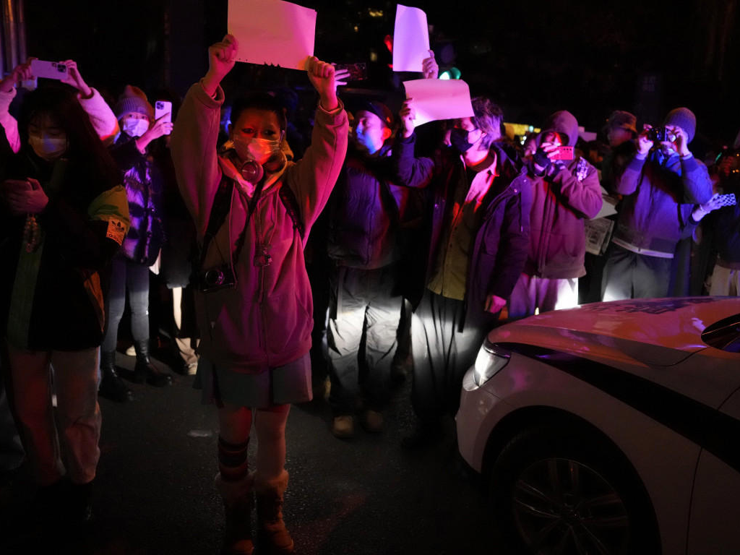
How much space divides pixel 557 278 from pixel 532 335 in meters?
1.62

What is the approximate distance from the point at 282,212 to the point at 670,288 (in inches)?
173

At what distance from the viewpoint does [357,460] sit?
419cm

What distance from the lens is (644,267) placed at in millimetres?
5270

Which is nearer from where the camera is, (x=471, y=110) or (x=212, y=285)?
(x=212, y=285)

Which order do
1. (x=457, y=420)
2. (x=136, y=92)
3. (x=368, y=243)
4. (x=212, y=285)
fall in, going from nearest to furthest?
(x=212, y=285) < (x=457, y=420) < (x=368, y=243) < (x=136, y=92)

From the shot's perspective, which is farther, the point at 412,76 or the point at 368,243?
the point at 412,76

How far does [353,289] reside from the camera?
4443 mm

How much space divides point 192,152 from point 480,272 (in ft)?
6.66

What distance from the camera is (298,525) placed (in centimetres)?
343

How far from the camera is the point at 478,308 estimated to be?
4099mm

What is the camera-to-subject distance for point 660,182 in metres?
5.33

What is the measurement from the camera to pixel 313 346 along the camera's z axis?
5584 mm

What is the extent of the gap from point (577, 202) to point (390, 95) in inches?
330

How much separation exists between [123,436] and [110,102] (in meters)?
3.10

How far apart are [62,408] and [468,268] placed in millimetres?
2417

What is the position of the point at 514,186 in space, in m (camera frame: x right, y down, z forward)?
(0.90, -0.57, 3.95)

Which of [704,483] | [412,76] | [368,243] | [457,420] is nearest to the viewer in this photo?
[704,483]

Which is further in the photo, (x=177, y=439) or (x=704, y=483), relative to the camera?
(x=177, y=439)

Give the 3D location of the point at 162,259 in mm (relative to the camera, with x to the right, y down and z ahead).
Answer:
(-1765, -157, 5532)

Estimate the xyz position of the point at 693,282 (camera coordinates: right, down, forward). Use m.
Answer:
(3.17, 0.05, 6.08)

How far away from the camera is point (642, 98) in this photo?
45.0ft

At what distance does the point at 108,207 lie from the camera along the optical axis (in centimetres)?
303
